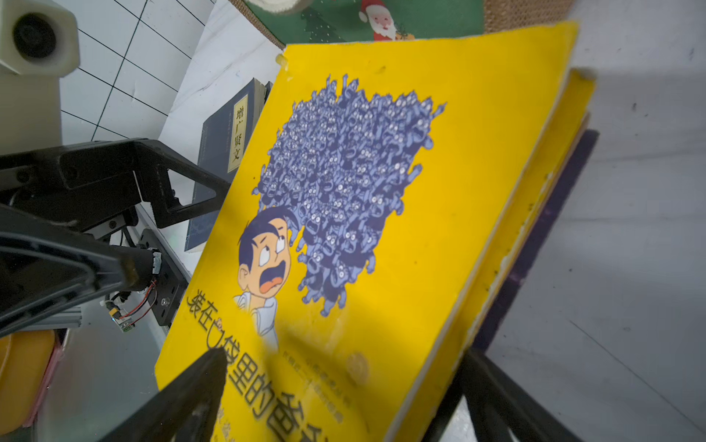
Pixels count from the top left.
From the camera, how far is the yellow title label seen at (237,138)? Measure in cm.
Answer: That's 29.7 cm.
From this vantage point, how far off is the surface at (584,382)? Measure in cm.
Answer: It's about 12.5 cm away.
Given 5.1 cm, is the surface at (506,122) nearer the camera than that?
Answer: No.
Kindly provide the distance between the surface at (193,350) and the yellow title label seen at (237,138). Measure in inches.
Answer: Estimated: 8.8 in.
